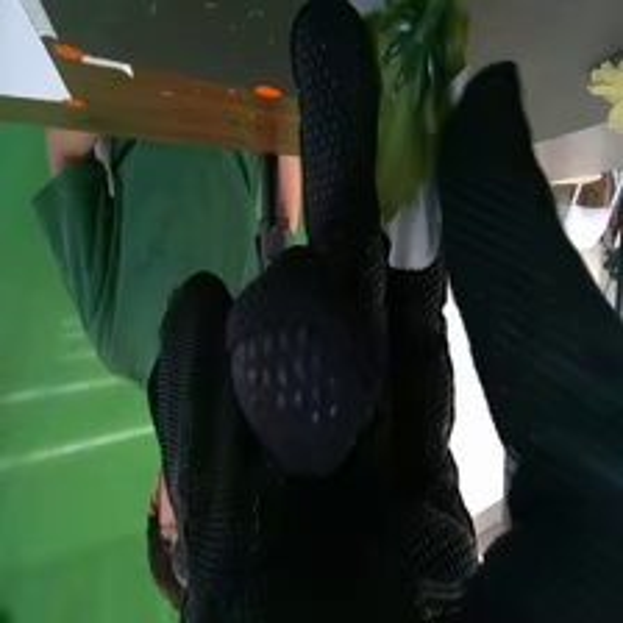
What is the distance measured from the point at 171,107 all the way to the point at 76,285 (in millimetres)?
537

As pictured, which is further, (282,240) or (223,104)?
(282,240)

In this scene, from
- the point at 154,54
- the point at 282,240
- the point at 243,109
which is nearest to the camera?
the point at 154,54

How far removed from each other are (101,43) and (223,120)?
0.370 ft

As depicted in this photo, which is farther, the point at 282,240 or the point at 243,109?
the point at 282,240

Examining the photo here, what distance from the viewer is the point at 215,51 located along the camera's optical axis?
0.18 meters

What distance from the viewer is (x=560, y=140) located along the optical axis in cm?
32.6

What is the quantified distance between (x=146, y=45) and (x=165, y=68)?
21 millimetres

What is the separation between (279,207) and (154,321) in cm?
39.5

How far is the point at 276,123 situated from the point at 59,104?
163mm

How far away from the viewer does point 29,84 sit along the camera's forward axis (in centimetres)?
20.7

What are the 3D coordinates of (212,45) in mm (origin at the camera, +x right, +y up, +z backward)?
(-56, 82, -173)

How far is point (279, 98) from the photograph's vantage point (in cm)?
23.4

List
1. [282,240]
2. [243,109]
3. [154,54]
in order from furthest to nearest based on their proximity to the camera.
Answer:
[282,240]
[243,109]
[154,54]

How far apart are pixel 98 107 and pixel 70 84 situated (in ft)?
0.10

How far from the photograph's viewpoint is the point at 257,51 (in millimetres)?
178

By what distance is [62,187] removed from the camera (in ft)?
2.01

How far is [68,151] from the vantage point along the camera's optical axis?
0.62m

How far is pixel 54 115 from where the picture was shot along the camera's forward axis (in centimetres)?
24.5

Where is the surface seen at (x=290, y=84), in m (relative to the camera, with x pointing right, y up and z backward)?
(-0.016, 0.087, -0.215)

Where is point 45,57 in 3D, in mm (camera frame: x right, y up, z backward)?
(-154, 82, -179)

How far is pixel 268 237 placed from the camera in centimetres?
40.0
